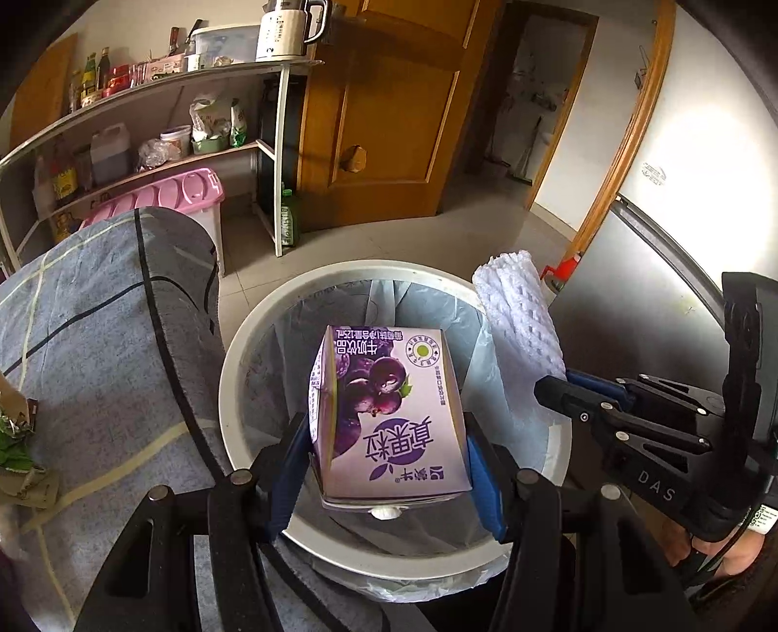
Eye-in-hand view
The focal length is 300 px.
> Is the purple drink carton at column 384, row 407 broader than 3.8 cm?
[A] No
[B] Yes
B
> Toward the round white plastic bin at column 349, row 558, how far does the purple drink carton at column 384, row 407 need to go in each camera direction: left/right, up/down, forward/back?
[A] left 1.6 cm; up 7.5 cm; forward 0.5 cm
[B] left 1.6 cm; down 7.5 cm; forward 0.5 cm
B
